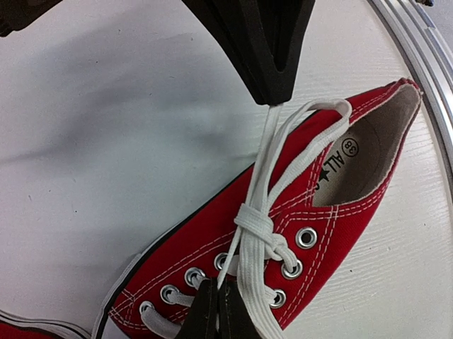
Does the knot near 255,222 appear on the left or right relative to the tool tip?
right
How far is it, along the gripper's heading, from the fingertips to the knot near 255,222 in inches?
0.5
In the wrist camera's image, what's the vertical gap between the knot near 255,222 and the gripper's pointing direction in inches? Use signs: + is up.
1.0
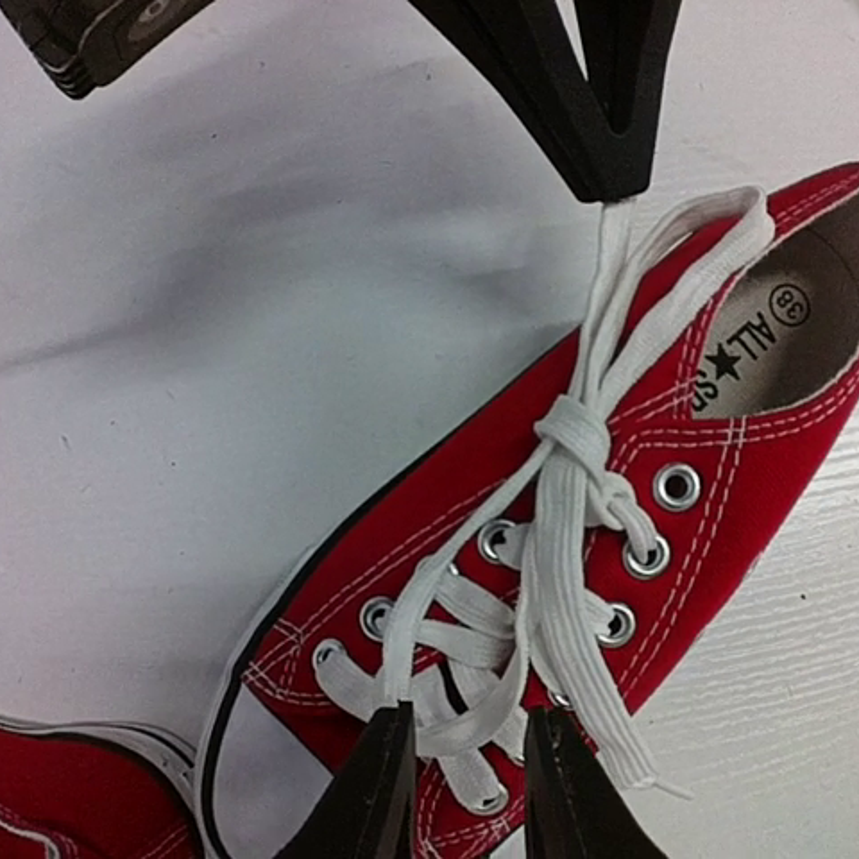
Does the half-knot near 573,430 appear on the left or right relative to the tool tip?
right
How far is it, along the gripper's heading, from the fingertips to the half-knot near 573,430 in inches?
1.5
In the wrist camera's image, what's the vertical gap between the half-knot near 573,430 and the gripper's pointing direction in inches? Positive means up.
1.4
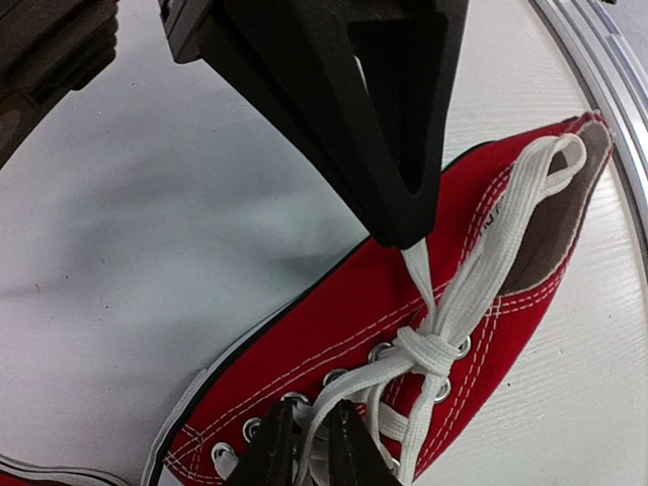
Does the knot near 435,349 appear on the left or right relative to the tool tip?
right
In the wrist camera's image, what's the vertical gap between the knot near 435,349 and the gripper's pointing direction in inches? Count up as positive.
1.0
